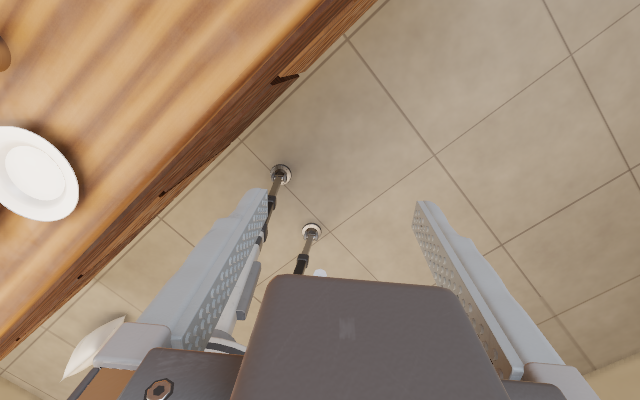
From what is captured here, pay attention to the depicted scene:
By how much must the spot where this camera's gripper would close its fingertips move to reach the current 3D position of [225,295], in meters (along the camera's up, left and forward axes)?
(-0.029, 0.044, -0.064)

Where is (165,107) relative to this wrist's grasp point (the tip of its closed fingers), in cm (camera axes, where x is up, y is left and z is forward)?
(13.2, 22.5, 24.7)

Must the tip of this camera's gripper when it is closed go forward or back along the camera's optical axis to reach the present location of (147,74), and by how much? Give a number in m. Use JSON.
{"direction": "forward", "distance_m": 0.231}

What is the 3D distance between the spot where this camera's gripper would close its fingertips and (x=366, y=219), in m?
1.312

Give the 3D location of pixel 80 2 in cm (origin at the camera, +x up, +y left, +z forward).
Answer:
(24.2, 29.3, 36.8)

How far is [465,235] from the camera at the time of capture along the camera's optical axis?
4.831 feet

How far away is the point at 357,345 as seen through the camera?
0.038 meters

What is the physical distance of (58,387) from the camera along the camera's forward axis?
2096mm

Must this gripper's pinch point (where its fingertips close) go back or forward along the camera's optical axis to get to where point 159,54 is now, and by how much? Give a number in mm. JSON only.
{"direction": "forward", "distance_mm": 220}

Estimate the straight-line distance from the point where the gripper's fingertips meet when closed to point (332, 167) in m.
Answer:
1.202

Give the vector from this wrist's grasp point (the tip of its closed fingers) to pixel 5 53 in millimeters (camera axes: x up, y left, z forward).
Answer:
(194, 418, 221)

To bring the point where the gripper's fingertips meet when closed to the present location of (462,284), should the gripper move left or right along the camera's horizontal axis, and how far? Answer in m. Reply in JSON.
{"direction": "right", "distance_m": 0.037}

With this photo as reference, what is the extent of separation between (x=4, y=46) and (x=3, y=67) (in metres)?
0.027

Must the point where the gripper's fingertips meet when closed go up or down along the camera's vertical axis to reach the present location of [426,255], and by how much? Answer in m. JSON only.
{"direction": "down", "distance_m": 0.021}

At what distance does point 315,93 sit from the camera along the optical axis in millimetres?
1233

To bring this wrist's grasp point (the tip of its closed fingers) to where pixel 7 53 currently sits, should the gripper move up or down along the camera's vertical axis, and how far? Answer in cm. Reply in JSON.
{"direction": "up", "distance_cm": 19.5}

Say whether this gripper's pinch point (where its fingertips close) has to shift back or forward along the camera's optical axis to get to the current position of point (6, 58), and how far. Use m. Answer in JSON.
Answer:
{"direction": "forward", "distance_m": 0.224}

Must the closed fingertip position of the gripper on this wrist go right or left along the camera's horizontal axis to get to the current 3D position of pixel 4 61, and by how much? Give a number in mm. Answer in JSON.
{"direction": "left", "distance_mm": 422}
